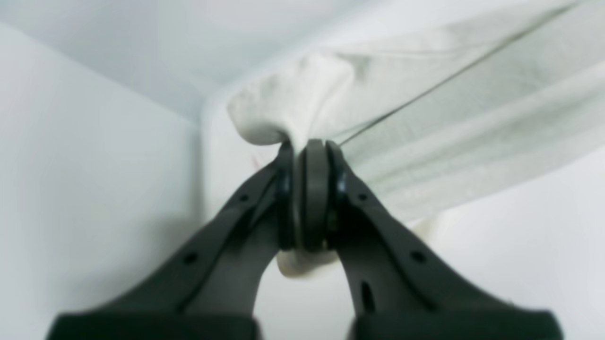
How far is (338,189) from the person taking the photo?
89 mm

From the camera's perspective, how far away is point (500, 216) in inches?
11.12

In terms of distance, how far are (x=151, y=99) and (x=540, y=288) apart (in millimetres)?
678

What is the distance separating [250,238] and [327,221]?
0.030 meters

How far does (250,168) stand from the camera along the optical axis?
0.497m

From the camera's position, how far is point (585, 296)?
23.0 cm

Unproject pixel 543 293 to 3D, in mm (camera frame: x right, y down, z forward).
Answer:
(230, 118, 246)

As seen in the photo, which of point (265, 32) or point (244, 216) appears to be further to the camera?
point (265, 32)

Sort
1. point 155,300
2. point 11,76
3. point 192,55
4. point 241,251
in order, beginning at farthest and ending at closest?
point 192,55 → point 11,76 → point 241,251 → point 155,300

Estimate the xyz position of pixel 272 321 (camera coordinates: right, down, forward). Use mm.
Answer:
(-53, 223, 383)

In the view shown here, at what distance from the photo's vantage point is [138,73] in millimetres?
482

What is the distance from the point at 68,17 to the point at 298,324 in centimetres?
57.2

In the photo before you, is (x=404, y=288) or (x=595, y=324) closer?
(x=404, y=288)

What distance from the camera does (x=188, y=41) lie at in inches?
18.35

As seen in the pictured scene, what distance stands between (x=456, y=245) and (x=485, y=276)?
0.040 meters

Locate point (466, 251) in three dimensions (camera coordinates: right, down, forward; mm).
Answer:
(180, 90, 290)

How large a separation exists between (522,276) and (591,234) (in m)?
0.073

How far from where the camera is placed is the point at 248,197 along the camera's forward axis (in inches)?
3.37

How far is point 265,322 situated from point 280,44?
496 mm

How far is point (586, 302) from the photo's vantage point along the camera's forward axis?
0.229 m

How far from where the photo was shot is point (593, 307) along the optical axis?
0.226 m

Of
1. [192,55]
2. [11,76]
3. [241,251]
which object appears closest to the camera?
[241,251]

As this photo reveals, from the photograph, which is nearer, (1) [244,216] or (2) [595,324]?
(1) [244,216]
